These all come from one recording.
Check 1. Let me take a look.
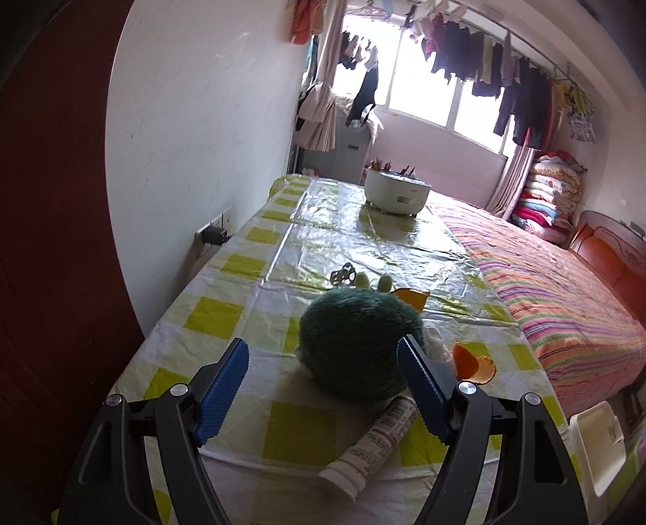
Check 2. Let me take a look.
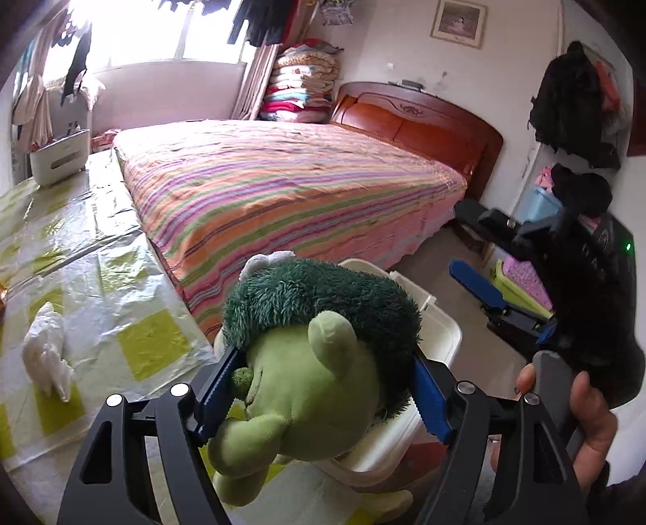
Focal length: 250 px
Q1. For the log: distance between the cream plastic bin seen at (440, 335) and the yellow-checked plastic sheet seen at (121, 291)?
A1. 13.8 inches.

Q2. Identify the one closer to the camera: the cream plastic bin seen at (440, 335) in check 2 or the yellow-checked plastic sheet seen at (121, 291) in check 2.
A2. The yellow-checked plastic sheet.

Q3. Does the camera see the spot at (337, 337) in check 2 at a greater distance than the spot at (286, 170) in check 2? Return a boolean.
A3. False

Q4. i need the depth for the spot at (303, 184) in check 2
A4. 19.1 inches.

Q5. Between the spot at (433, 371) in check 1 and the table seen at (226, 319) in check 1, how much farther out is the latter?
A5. 6.7 inches.

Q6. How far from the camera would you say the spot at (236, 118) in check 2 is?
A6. 90.3 inches.

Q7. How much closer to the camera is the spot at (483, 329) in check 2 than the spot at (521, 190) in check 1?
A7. 39.5 inches.

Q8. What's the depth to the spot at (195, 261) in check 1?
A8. 25.8 inches.

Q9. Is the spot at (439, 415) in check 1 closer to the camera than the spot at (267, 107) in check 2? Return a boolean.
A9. True

